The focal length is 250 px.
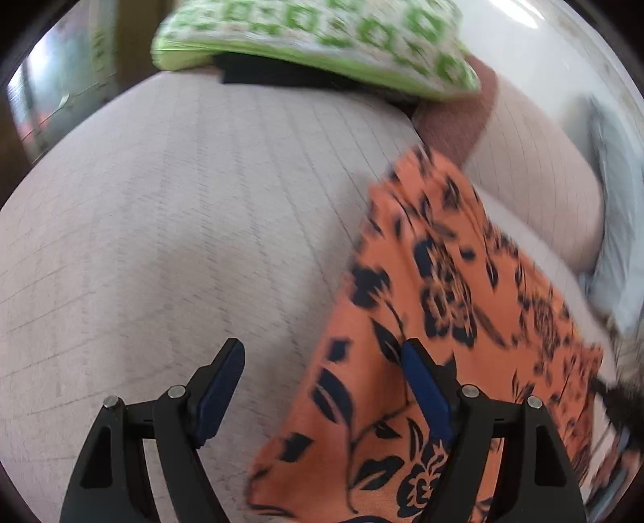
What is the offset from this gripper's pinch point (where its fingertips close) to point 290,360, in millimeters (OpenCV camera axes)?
(-18, 15, 7)

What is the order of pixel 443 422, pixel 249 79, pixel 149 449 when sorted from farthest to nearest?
pixel 249 79, pixel 149 449, pixel 443 422

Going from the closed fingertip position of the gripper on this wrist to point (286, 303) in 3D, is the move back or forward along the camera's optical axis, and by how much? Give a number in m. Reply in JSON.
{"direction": "forward", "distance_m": 0.024}

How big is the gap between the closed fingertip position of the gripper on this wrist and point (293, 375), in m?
0.028

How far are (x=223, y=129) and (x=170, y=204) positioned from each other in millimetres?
121

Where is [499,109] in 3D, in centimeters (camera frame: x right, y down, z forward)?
(30.7, -28.6, 26.4)

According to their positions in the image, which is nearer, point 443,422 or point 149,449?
point 443,422

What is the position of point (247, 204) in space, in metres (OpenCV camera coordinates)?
(-0.059, -0.057, 0.185)

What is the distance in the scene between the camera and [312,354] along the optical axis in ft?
0.469

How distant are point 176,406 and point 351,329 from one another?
7.9 cm

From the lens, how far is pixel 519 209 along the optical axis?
1.168 feet

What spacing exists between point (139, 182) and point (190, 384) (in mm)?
200

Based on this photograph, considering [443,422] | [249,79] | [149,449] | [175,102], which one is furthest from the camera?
[249,79]

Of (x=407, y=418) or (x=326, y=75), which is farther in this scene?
(x=326, y=75)

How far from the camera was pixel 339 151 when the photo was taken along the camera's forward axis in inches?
9.79

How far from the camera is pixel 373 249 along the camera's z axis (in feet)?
0.436

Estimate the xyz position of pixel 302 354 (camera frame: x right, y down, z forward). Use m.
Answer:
(-0.011, 0.047, 0.142)

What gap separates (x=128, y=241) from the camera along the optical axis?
0.470ft

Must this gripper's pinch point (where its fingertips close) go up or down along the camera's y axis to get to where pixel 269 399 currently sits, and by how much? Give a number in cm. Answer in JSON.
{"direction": "down", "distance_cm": 3.4}

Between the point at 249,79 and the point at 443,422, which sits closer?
the point at 443,422

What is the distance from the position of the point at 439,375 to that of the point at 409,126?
16.92 inches

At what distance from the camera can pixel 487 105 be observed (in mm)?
268

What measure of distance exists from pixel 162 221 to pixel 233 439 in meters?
0.160

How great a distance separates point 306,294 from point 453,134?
38.2 centimetres

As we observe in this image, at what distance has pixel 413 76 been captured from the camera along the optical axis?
0.216 m

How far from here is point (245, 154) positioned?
0.213 meters

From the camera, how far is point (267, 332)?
14.2 centimetres
